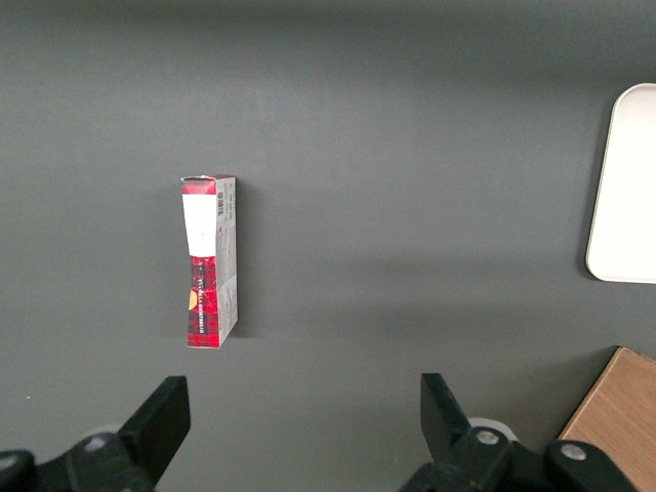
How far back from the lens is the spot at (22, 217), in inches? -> 20.6 inches.
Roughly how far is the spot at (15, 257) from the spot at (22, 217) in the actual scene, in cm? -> 5.6 centimeters.
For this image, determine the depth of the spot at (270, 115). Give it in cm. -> 50.0 centimeters.
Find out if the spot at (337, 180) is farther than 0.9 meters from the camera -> No.
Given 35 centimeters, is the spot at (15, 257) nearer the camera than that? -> No.
